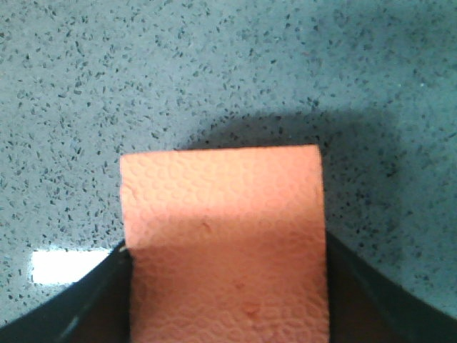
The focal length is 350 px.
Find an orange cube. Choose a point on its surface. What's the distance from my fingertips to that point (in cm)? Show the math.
Where the fingertips would meet: at (235, 259), depth ≈ 11.7 cm
Orange cube: at (223, 215), depth ≈ 10.0 cm
Ahead = object depth − fingertip depth = 10.0 − 11.7 = -1.7 cm
Right of the fingertips ≈ -0.4 cm
Down from the fingertips ≈ -1.7 cm
Straight-line distance = √(ahead² + right² + down²) = √((-1.7)² + (-0.4)² + (-1.7)²) = 2.4 cm
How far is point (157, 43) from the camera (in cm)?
17.2
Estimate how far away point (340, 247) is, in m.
0.097
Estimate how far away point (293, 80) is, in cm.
16.7
